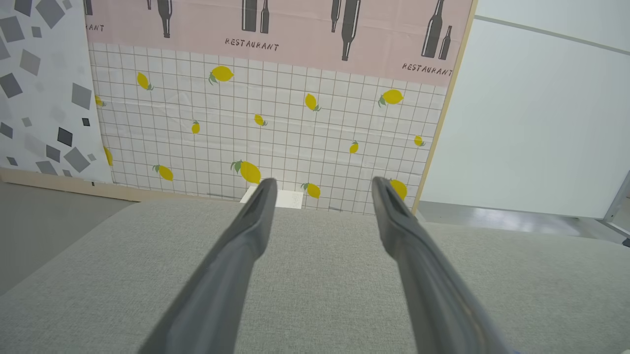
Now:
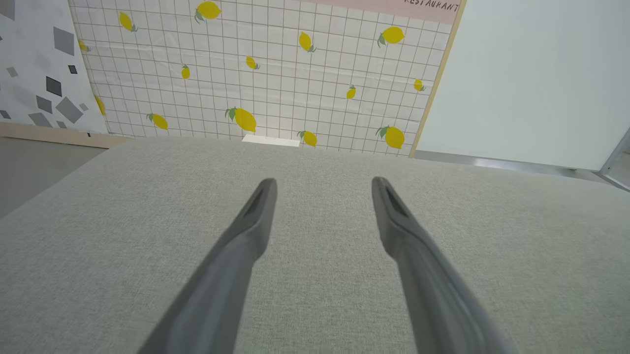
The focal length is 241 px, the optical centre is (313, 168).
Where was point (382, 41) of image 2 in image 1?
[382, 102]
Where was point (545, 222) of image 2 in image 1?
[563, 297]
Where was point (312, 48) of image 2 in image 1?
[317, 107]
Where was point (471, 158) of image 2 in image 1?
[472, 208]
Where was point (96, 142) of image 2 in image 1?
[99, 191]
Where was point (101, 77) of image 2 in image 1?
[112, 130]
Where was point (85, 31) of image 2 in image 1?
[103, 88]
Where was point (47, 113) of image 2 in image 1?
[54, 162]
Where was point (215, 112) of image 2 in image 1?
[221, 164]
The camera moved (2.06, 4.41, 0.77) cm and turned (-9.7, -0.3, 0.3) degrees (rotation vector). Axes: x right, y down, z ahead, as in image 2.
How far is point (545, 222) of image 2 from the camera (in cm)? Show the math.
Match in image 1: (563, 297)
Lens distortion: too large to triangulate
Depth ≈ 31.5 cm
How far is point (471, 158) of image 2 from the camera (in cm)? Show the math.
Match in image 1: (472, 208)
Lens distortion: small
Without the rotation = (472, 208) rotated by (9.7, 0.3, -0.3) degrees = (472, 166)
Parallax in y = 166 - 158 = 8 px, too small to triangulate
Depth ≈ 119.5 cm
